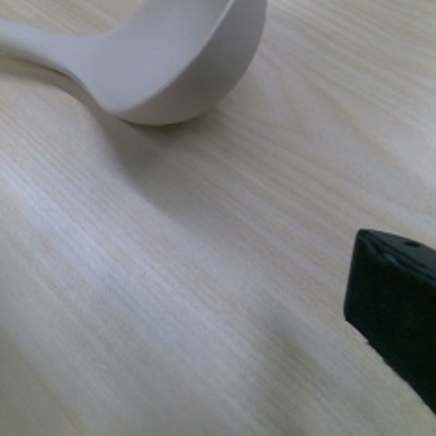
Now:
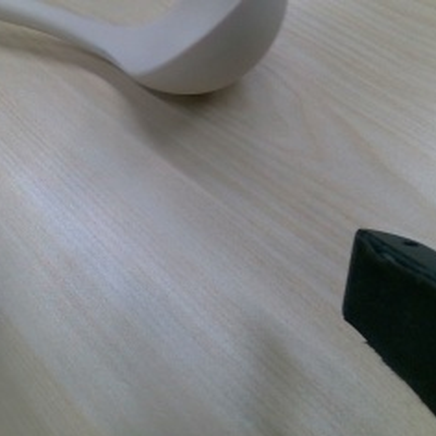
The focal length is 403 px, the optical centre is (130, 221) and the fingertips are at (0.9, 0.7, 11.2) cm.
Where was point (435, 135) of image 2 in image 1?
[417, 106]
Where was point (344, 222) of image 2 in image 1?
[330, 196]
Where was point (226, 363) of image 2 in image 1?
[228, 358]
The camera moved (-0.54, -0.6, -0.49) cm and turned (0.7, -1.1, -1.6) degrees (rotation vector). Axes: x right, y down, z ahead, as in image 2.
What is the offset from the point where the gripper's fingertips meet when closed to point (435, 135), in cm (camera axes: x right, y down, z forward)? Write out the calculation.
Same point in image 1: (417, 106)
Lens distortion: small
With the camera's turn undone = (417, 106) rotated by (-0.7, 1.1, 1.6) degrees = (431, 118)
Parallax in y = 118 - 135 = -17 px
Pixels from centre = 118 - 221 = -103 px
Depth = (focal length * move down - pixels from centre * move ahead) / parallax = (403 * (-0.6) - (-103) * (-0.49)) / (-17) = (-241.8 - 50.47) / (-17) = -292.27 / (-17) = 17.2 cm
Right of the camera: about 13.2 cm
Down from the camera: about -3.7 cm
From the fingertips = (right, down, depth) - fingertips = (13.2, -3.7, 17.2) - (0.9, 0.7, 11.2) = (12.3, -4.4, 6.0) cm
Would the fingertips close on that exact spot? no
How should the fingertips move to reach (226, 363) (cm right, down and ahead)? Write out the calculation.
Same point in image 1: (228, 358)
Lens distortion: small
With the camera's turn undone = (228, 358) rotated by (-0.7, 1.1, 1.6) degrees = (233, 367)
Parallax in x = 233 - 226 = 7 px, too small to triangulate
Depth: about 12.4 cm
Right of the camera = (x - centre x) * depth / focal length = (226 - 130) * 12.4 / 403 = 3.0 cm
Down from the camera = (y - centre y) * depth / focal length = (363 - 221) * 12.4 / 403 = 4.4 cm
From the fingertips = (right, down, depth) - fingertips = (3.0, 4.4, 12.4) - (0.9, 0.7, 11.2) = (2.1, 3.7, 1.2) cm
Would the fingertips close on that exact spot? no
